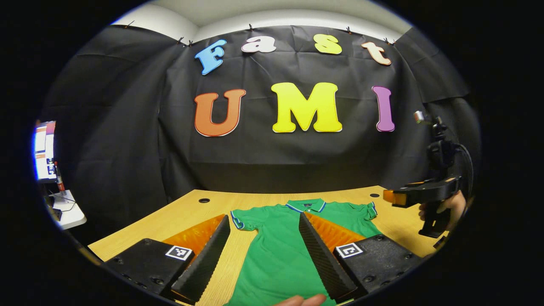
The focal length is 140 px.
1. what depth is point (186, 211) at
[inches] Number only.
16.5
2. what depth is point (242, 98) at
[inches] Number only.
25.6
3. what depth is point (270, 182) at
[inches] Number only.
26.4
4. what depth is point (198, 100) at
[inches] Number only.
26.4
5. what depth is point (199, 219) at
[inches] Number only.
14.7
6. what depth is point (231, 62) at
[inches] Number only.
25.0
